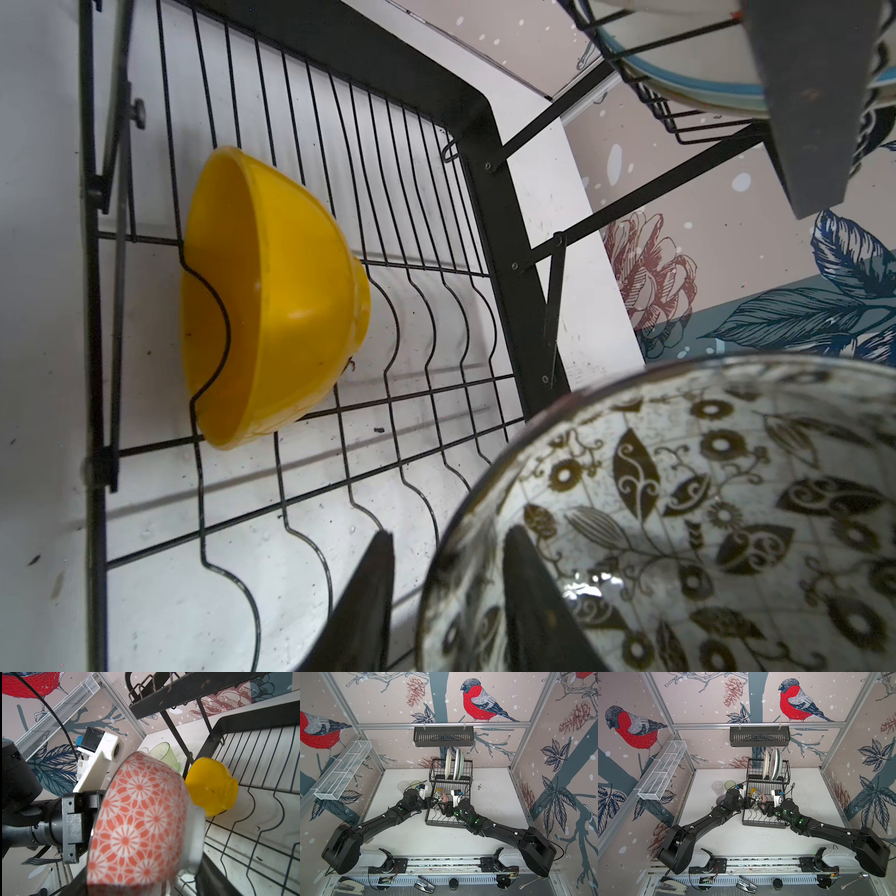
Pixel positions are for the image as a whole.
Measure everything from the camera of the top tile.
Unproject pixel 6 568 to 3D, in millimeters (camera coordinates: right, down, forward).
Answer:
(-162, 79, 140)

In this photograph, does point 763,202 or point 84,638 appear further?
point 763,202

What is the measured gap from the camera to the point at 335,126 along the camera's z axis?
0.950ft

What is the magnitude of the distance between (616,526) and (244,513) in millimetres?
167

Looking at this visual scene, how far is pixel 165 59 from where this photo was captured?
0.220m

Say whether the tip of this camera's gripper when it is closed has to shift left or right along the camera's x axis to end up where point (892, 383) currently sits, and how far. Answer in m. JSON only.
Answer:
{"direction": "right", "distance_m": 0.094}

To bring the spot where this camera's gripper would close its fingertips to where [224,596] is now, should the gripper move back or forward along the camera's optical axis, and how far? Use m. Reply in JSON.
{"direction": "forward", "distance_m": 0.083}

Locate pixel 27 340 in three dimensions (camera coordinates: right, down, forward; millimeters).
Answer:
(-177, 2, 159)

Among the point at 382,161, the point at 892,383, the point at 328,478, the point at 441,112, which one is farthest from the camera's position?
the point at 441,112

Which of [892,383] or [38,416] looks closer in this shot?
[892,383]

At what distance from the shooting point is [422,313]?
31.3 cm

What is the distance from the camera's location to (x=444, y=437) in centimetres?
29.3

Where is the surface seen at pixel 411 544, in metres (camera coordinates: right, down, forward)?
(-0.024, 0.126, 0.249)

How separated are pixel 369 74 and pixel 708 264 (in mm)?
566

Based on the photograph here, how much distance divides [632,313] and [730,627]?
2.109 ft

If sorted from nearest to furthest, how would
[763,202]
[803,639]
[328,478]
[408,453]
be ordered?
[803,639], [328,478], [408,453], [763,202]

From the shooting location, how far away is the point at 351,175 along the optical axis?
292 millimetres

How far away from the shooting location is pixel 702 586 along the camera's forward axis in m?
0.111

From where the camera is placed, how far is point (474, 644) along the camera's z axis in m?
0.093

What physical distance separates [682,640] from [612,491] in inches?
1.78

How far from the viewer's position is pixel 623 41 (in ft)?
0.475

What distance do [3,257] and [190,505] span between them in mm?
127

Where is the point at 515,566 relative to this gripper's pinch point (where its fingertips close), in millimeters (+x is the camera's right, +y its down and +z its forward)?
(15, -4, -16)

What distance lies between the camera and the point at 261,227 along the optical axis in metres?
0.117

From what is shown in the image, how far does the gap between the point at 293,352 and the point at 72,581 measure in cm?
12.9

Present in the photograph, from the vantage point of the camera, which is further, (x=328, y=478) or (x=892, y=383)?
(x=328, y=478)

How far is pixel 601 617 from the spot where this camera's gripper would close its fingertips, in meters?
0.057
